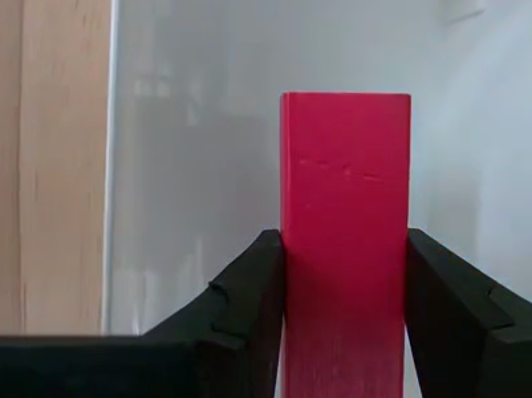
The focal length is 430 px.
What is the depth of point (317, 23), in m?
0.17
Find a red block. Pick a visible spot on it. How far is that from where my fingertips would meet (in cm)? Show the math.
Where the fingertips would meet: at (342, 254), depth: about 11.0 cm
Red block: at (345, 129), depth: about 9.2 cm
Forward = object depth - fingertip depth = 9.2 - 11.0 = -1.8 cm
Right of the fingertips: about -0.1 cm
Down from the fingertips: about -3.0 cm
Straight-line distance = sqrt(forward^2 + right^2 + down^2) = sqrt((-1.8)^2 + (-0.1)^2 + (-3.0)^2) = 3.5 cm
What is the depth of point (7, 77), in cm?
12.9
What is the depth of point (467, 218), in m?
0.19
